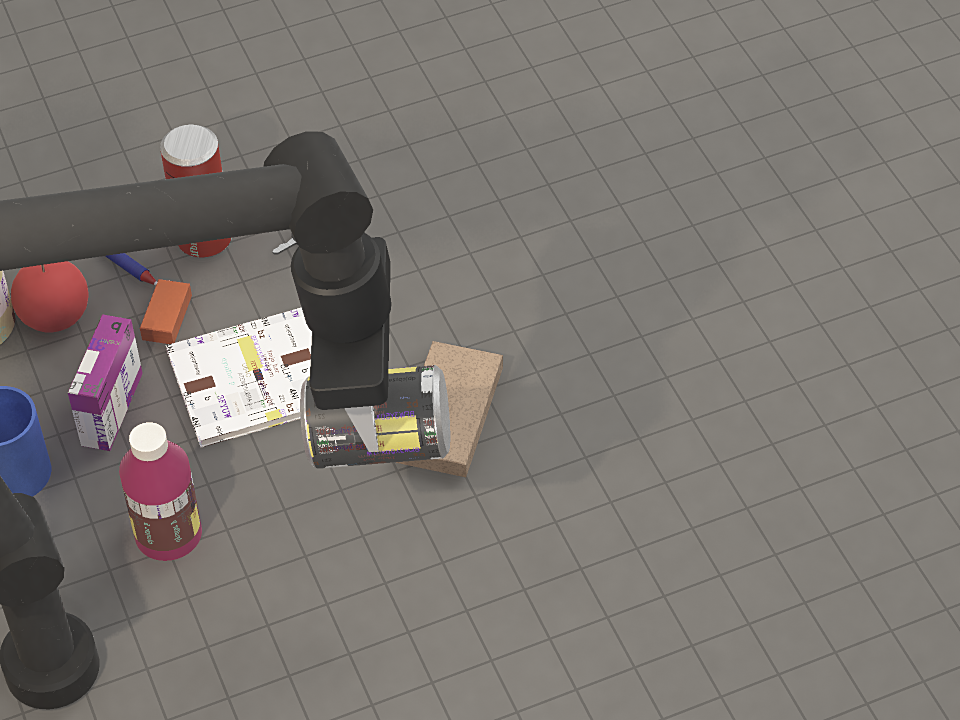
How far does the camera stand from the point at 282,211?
149.7cm

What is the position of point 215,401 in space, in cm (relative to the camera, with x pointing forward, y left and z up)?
(196.5, 23.8, -3.7)

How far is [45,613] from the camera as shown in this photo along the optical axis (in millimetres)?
1703

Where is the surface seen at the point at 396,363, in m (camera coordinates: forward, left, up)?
(2.004, 0.077, -0.003)

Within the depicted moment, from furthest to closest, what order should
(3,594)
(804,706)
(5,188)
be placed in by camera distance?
(5,188) → (804,706) → (3,594)

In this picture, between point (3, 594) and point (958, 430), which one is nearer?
point (3, 594)

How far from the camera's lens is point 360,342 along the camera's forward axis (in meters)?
1.610

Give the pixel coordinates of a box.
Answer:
(105, 382)

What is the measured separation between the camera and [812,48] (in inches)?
89.05

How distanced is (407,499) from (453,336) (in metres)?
0.189

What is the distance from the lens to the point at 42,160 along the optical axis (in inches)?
85.55

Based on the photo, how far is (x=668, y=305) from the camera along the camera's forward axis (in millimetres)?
2044

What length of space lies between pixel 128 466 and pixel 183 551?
0.110 metres

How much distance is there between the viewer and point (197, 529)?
1870mm

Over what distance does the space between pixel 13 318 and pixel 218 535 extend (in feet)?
1.033

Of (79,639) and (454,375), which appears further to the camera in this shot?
(454,375)

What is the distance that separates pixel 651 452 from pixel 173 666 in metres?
0.460

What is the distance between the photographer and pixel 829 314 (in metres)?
2.035

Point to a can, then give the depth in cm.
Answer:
[396,423], 169.4 cm
